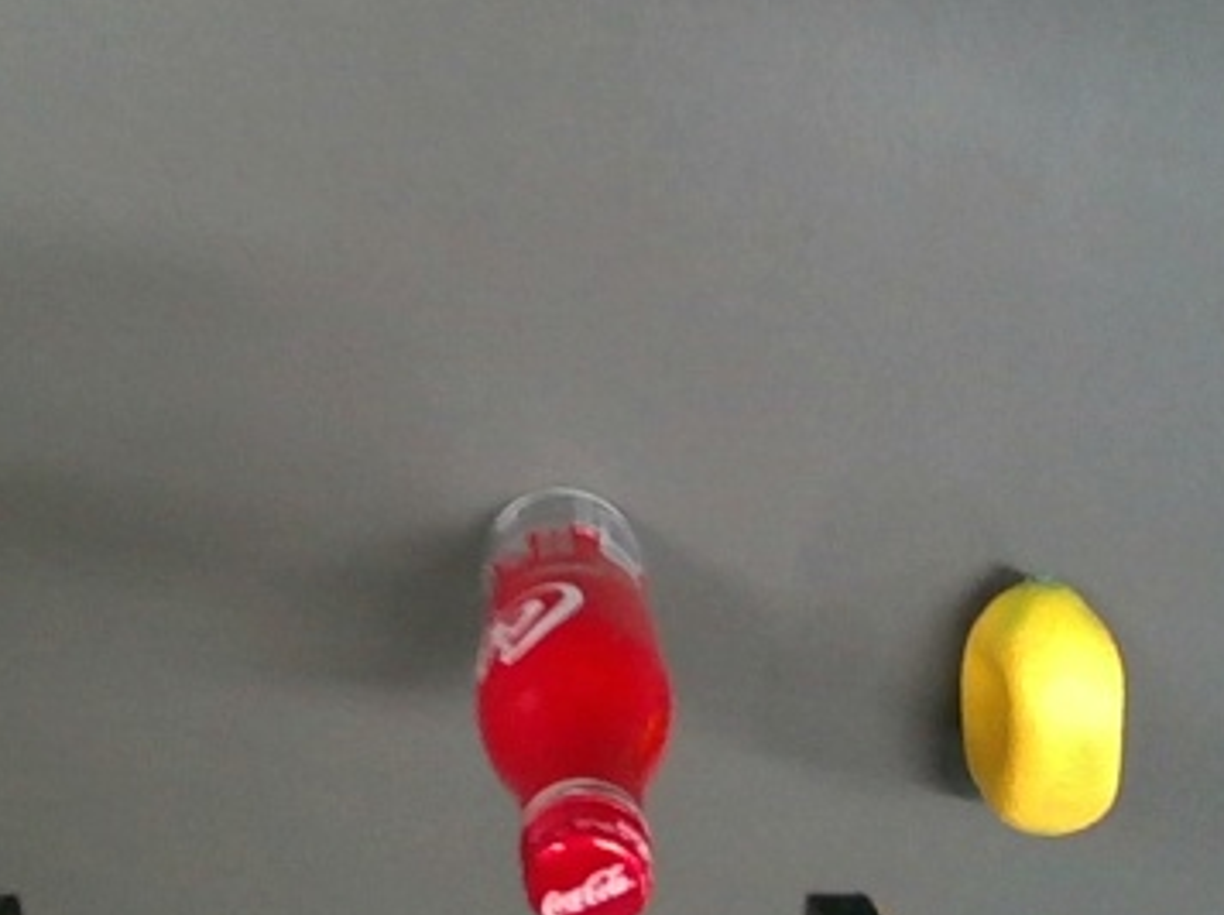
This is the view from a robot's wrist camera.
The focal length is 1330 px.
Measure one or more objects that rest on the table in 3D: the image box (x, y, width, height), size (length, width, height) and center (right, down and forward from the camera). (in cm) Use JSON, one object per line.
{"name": "yellow lemon", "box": [960, 579, 165, 257], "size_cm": [7.6, 4.0, 5.0], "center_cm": [13.7, 7.7, 44.9]}

